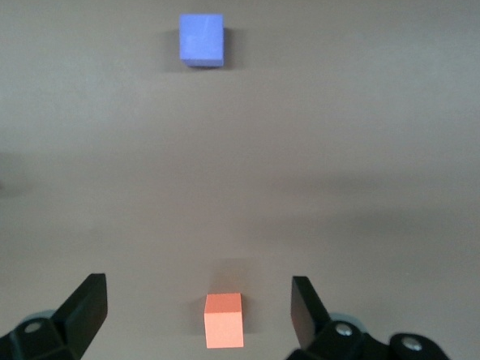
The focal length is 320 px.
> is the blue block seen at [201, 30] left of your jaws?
yes
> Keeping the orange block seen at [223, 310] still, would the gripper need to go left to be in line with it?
no
